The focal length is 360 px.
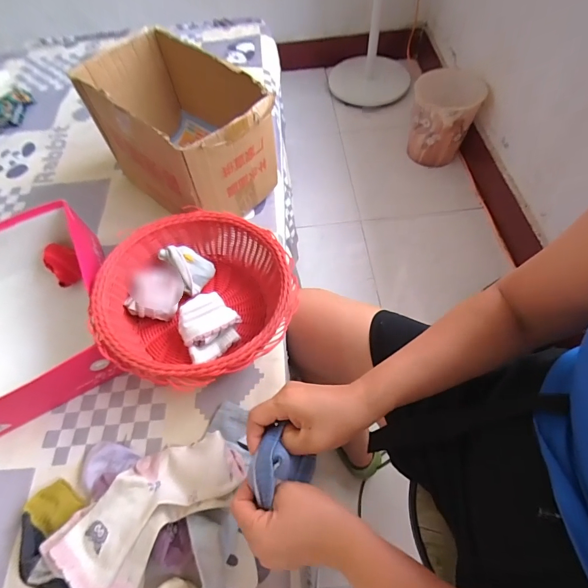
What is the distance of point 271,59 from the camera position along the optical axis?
111.2cm

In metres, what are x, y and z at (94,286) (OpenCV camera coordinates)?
(-0.282, -0.010, 0.510)

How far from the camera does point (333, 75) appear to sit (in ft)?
5.387

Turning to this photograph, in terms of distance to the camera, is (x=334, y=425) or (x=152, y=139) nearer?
(x=334, y=425)

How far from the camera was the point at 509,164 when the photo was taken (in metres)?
1.121

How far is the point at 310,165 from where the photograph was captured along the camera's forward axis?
1546 millimetres

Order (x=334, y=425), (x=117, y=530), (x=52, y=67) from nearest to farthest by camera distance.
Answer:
(x=334, y=425)
(x=117, y=530)
(x=52, y=67)

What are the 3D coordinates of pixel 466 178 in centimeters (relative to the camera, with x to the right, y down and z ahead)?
(60.6, -40.6, 127.1)

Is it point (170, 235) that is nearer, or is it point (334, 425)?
point (334, 425)

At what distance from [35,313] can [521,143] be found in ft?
4.207

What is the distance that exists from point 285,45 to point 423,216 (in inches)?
51.04

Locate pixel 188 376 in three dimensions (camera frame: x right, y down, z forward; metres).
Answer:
(-0.131, 0.102, 0.451)

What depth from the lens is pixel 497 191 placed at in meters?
1.188

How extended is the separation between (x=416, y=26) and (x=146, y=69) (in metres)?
1.491

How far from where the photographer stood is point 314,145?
1.601m

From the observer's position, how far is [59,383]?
499 mm

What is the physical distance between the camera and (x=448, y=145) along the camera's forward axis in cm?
126.7

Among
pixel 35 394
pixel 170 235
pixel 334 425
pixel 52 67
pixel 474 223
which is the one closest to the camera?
pixel 334 425

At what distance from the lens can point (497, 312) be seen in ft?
1.181

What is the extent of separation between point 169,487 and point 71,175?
0.714 meters

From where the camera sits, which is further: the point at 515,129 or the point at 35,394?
the point at 515,129

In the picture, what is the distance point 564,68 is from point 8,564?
129.1 cm

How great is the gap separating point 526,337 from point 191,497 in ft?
1.346
